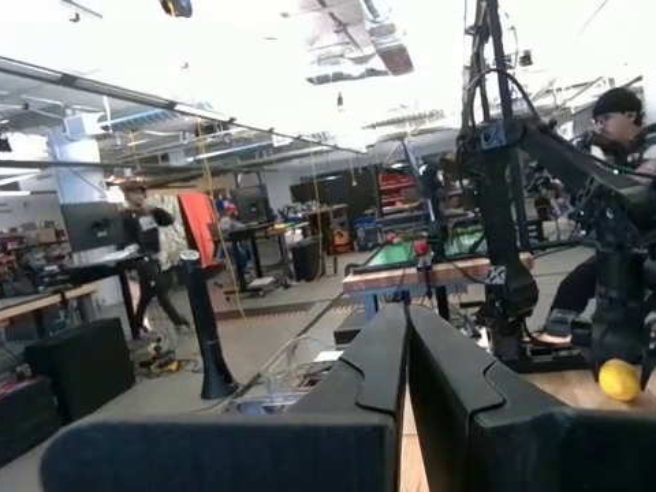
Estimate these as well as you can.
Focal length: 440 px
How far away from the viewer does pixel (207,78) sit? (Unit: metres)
Pixel (207,78) sits about 4.948 metres away.
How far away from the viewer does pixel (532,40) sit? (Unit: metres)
Pixel (532,40) sits about 4.453 metres away.
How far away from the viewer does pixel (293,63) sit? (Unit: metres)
Pixel (293,63) sits about 5.054 metres away.
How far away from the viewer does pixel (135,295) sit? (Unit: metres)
Pixel (135,295) sits about 4.342 metres away.
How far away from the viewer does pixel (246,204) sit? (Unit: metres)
Pixel (246,204) sits about 5.566 metres away.
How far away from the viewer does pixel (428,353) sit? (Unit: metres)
Pixel (428,353) sits about 0.078 metres away.
